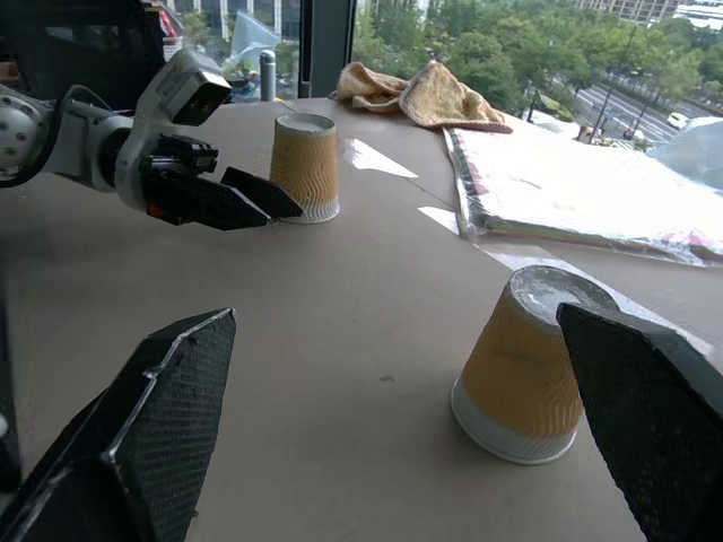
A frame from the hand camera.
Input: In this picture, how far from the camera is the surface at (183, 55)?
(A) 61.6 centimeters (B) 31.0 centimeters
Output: (B) 31.0 centimeters
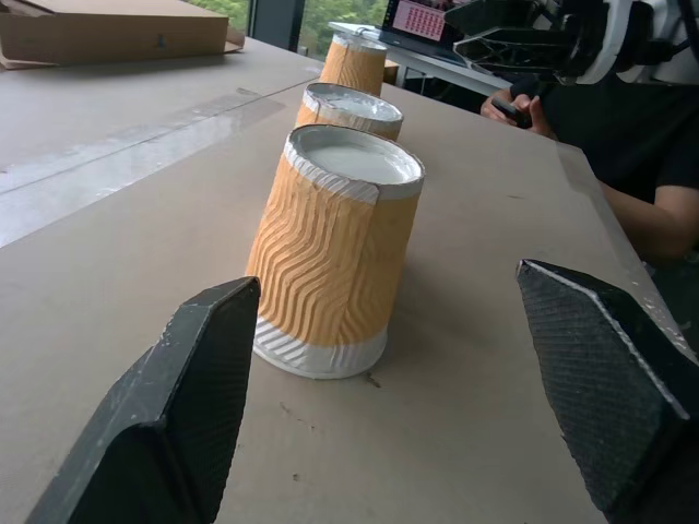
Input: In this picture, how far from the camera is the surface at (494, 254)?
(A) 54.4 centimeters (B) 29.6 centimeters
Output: (B) 29.6 centimeters
